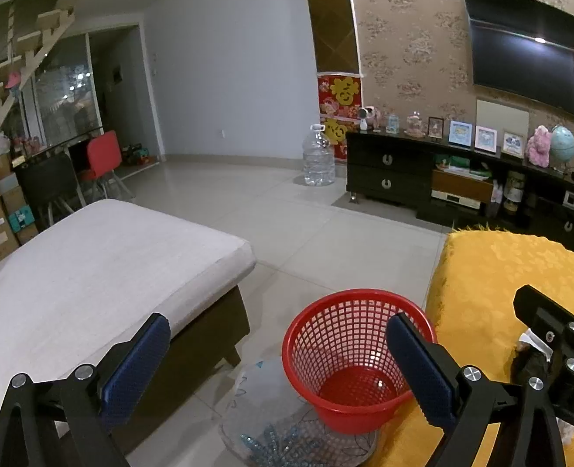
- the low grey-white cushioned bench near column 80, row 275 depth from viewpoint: 0.46 m
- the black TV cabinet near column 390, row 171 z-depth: 1.37 m
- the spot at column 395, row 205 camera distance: 1.54 m
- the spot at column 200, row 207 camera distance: 1.80 m
